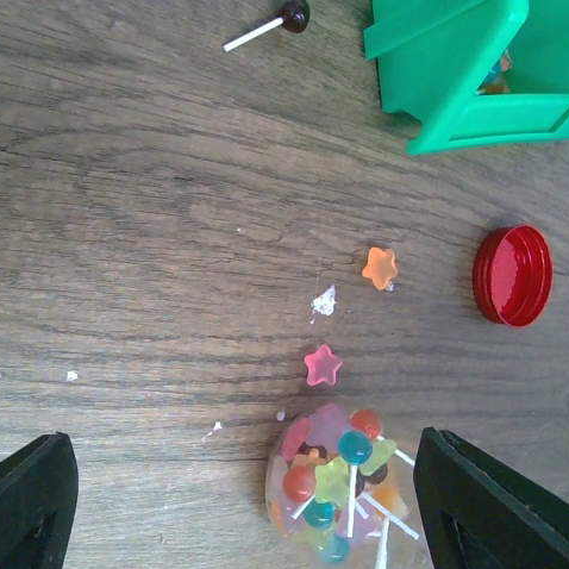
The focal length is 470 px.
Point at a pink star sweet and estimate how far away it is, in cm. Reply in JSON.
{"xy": [321, 364], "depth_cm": 22.8}
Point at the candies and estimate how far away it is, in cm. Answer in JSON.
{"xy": [339, 458], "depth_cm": 19.9}
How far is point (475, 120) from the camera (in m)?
0.218
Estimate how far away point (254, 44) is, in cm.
20.5
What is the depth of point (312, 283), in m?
0.228
